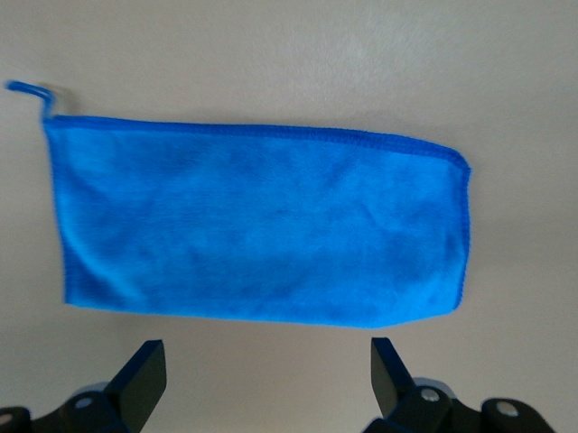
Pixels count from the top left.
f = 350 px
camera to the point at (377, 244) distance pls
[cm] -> The camera is 25.2 centimeters from the point at (377, 244).
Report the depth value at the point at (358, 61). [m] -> Close to 0.221 meters.
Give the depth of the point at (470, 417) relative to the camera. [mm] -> About 100 millimeters from the camera.
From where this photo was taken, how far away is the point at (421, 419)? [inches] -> Looks like 3.7 inches.
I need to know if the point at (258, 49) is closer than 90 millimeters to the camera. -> no
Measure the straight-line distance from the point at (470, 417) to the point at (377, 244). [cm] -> Just about 15.7 centimeters.
